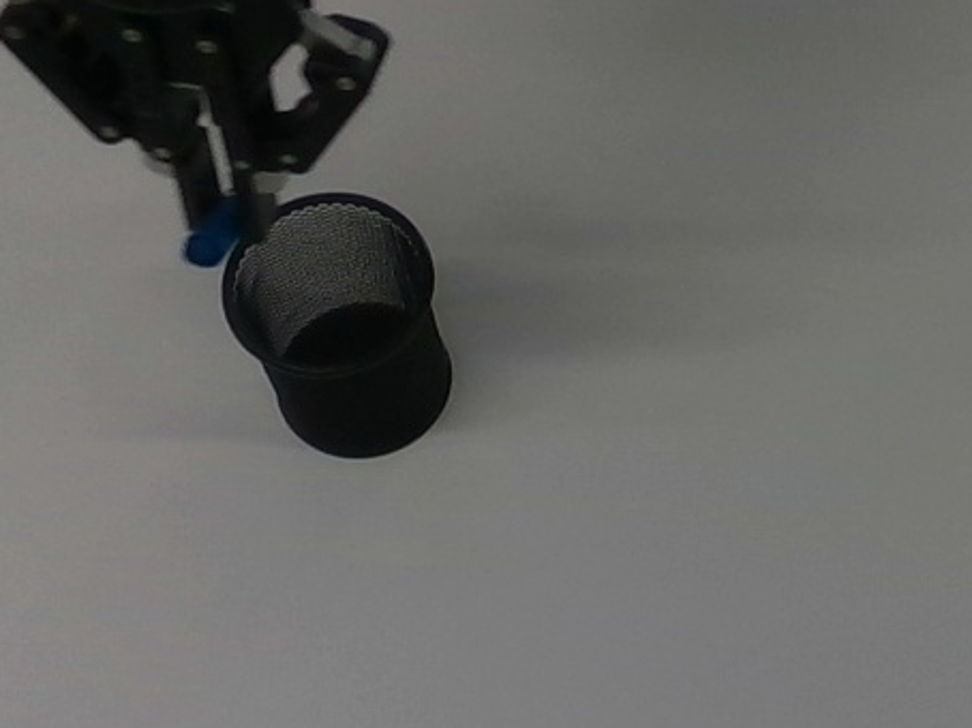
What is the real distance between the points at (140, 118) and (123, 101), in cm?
1.4
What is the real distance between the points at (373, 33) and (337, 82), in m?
0.023
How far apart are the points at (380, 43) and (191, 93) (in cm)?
8.3
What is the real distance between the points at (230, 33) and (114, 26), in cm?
3.8
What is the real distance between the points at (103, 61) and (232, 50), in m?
0.073
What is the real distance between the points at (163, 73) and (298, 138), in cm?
4.9
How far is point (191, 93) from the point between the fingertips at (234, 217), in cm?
5.5
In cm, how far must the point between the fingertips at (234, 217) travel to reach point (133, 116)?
5.9
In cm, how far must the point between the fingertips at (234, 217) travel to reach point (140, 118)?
6.2
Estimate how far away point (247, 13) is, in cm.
62.7
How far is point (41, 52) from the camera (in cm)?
65.3
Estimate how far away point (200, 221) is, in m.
0.712
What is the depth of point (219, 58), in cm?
63.3
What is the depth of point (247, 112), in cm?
65.8
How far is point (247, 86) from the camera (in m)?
0.654
